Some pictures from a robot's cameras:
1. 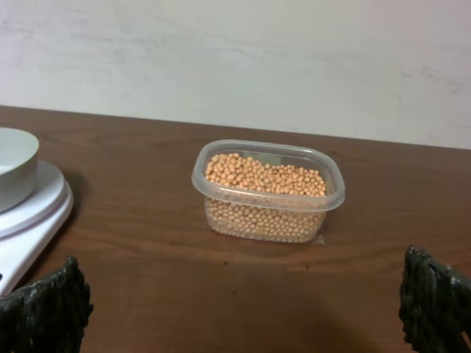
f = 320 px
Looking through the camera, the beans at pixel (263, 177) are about 36.8 centimetres away.
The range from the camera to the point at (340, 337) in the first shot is 26.2 centimetres.
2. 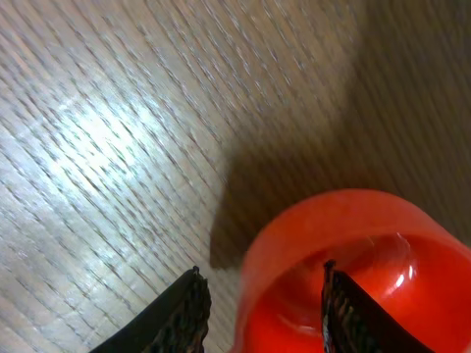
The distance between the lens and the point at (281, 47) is 8.4 centimetres.
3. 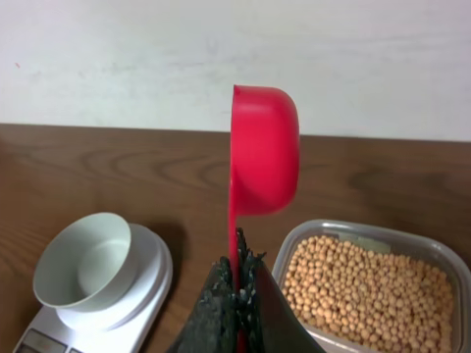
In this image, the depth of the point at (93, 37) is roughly 54.2 centimetres.
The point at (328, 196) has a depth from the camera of 43.7 centimetres.
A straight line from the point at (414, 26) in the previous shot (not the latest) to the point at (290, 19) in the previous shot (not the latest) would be 3.4 centimetres long.
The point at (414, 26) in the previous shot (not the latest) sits 8.2 centimetres from the camera.
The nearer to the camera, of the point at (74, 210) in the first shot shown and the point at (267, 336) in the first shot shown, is the point at (267, 336) in the first shot shown.
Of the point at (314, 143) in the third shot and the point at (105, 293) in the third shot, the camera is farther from the point at (314, 143) in the third shot.
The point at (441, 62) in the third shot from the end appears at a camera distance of 55.4 centimetres.
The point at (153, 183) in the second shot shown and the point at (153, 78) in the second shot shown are 3.0 centimetres apart.
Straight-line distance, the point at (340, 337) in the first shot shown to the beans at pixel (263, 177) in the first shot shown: 17.8 centimetres.
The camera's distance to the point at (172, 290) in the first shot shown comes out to 28.9 centimetres.
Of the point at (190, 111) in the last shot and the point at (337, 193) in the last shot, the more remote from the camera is the point at (190, 111) in the last shot.
